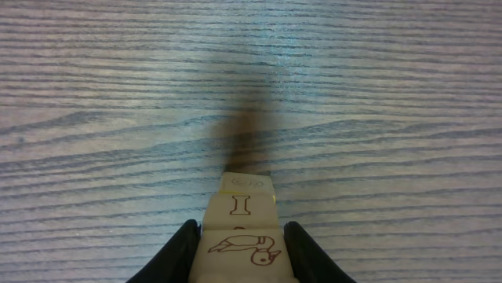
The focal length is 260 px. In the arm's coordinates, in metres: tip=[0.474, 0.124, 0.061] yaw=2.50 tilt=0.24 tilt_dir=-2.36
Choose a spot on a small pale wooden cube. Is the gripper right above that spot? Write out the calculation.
Small pale wooden cube: at (236, 211)
Spot straight below the gripper: (248, 234)
Offset right in the picture ≈ -0.005 m
Offset up in the picture ≈ 0.002 m
Picture right, in the arm's axes = (cos(yaw), sin(yaw)) = (cos(2.50), sin(2.50)) = (-0.801, 0.598)
Picture up, in the arm's axes = (-sin(yaw), cos(yaw)) = (-0.598, -0.801)
Move = offset right · picture right + offset up · picture up = -0.005 · (-0.801, 0.598) + 0.002 · (-0.598, -0.801) = (0.003, -0.005) m
Goal = tip + move = (0.474, 0.124) + (0.003, -0.005) = (0.477, 0.119) m
Distance to move = √(0.003² + (-0.005)²) = 0.006 m
Lined up (within 0.02 m)? 0.006 < 0.02, so yes
